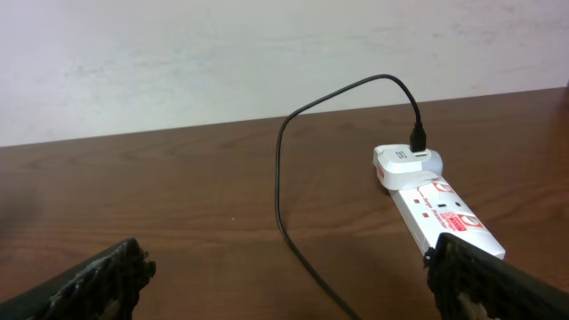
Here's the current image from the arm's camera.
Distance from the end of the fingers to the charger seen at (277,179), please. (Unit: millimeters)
~315 mm.
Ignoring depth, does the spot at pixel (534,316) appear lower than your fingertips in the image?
Yes.
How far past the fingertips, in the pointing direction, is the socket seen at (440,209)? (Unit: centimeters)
~17.9 cm.
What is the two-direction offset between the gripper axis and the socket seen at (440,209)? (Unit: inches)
Right 6.5 in, down 4.0 in.
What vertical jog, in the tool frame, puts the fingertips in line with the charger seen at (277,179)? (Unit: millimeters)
Down 125 mm.
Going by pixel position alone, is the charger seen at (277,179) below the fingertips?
No.
